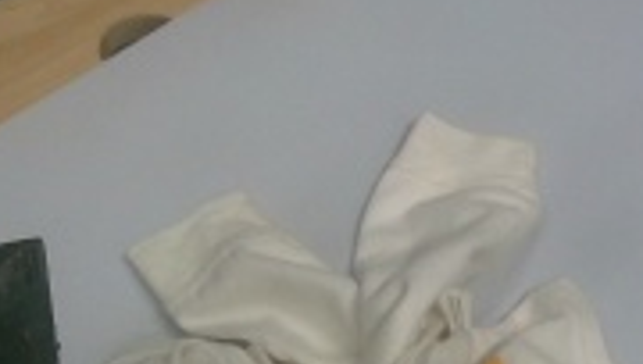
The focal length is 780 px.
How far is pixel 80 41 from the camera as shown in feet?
1.431

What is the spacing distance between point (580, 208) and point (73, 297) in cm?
22.7

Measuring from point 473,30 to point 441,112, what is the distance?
2.53 inches

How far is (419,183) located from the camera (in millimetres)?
360

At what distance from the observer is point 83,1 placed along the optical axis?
0.456 m

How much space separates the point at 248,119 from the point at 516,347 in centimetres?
17.3

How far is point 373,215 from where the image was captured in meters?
0.347

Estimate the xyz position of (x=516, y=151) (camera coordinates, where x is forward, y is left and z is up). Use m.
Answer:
(0.371, -0.094, 0.014)

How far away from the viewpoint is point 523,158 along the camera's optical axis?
0.368m

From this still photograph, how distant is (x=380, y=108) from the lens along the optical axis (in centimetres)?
38.8

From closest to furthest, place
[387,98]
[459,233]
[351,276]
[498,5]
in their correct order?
[459,233], [351,276], [387,98], [498,5]

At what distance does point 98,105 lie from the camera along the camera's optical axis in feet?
1.255

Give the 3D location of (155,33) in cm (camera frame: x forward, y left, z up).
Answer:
(41.4, 8.5, 7.6)

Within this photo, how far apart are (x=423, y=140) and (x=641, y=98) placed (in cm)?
12.4

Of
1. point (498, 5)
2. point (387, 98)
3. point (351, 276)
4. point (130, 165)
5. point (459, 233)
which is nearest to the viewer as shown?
point (459, 233)

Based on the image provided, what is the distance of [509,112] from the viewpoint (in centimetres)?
39.1

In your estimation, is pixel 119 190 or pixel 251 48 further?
pixel 251 48

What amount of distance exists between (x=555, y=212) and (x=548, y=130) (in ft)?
0.166

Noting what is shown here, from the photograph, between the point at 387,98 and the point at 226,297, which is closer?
the point at 226,297

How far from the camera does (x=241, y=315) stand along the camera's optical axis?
0.309 m

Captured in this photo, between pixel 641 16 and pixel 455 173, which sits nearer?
pixel 455 173

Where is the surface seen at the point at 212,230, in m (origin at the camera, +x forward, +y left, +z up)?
(0.337, 0.046, -0.021)
